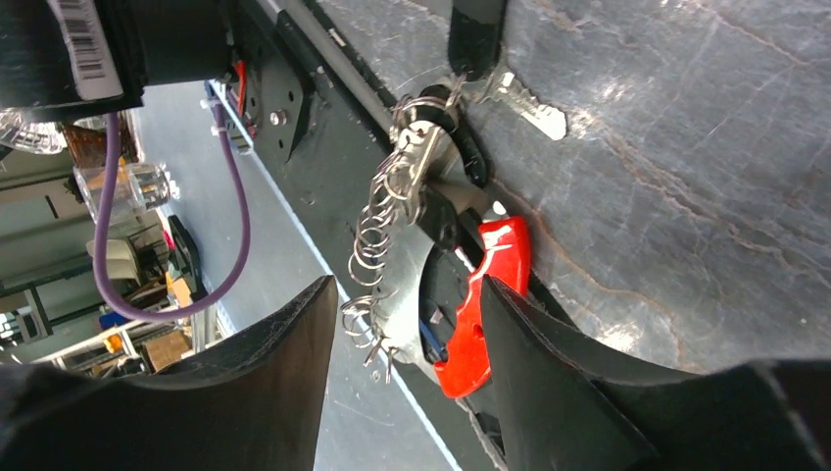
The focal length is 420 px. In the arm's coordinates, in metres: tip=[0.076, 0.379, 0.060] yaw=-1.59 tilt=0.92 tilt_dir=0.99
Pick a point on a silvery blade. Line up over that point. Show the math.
Silvery blade: at (529, 103)
Going straight down, the gripper lands at: (482, 249)
Gap right in the image ~ 0.010 m
Gap up in the image ~ 0.058 m
Image right, in the arm's axes = (cos(yaw), sin(yaw)) = (cos(-1.59), sin(-1.59)) = (-0.019, -1.000)
Image up, in the arm's axes = (-sin(yaw), cos(yaw)) = (1.000, -0.019)
Move = gap right * image right + gap up * image up = 0.010 * (-0.019, -1.000) + 0.058 * (1.000, -0.019) = (0.058, -0.011) m
Target = tip + move = (0.076, 0.379) + (0.058, -0.011) = (0.134, 0.368) m
Distance to move = sqrt(0.058**2 + (-0.011)**2) = 0.059 m
Lined up before the move (within 0.02 m)? 0.059 >= 0.02, so no
